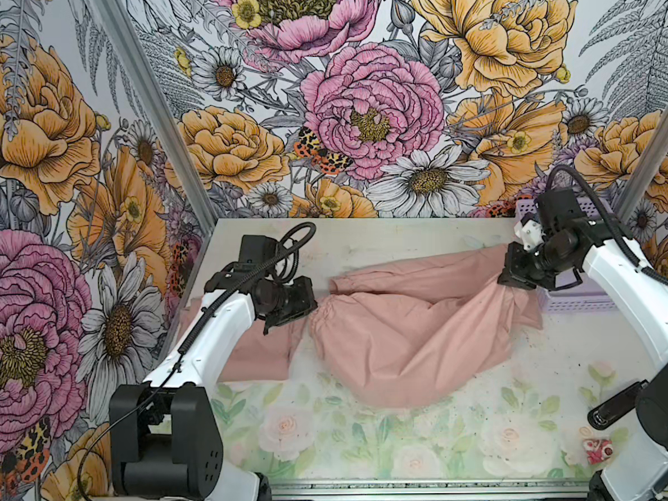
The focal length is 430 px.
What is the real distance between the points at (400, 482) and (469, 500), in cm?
13.3
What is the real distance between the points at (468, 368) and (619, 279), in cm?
37.9
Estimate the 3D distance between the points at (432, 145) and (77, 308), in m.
0.824
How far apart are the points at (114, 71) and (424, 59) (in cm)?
63.1
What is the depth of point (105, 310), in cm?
83.0
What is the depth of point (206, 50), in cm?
90.4
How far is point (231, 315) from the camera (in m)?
0.564
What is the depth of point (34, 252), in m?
0.664
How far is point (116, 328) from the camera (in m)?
0.862
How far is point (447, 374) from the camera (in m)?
0.821
